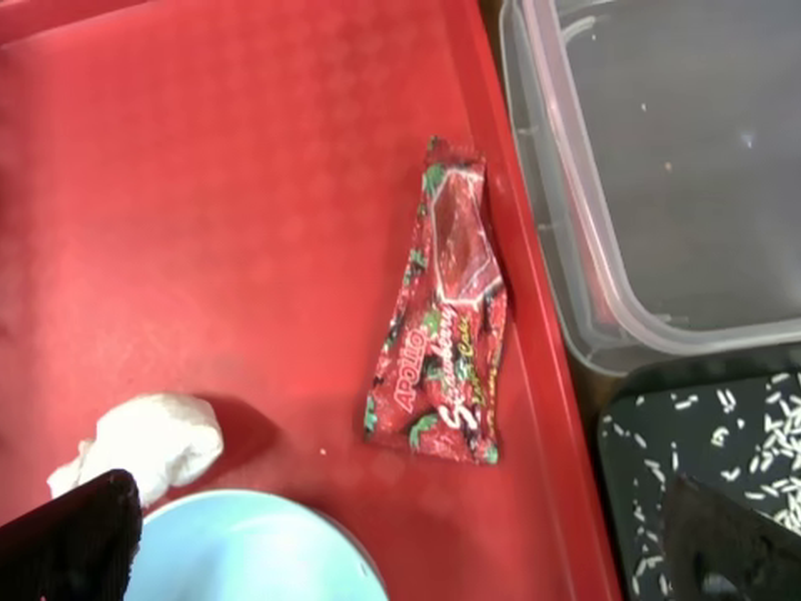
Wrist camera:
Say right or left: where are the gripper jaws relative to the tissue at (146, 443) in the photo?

right

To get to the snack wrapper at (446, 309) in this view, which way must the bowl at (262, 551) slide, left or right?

right

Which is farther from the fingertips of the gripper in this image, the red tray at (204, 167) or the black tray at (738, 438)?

red tray

